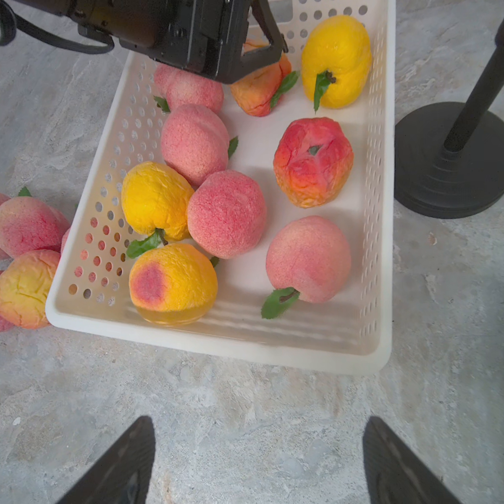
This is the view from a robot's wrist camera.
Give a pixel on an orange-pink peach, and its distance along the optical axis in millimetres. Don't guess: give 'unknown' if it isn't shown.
(x=258, y=91), 302mm
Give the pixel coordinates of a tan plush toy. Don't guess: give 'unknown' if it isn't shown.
unknown
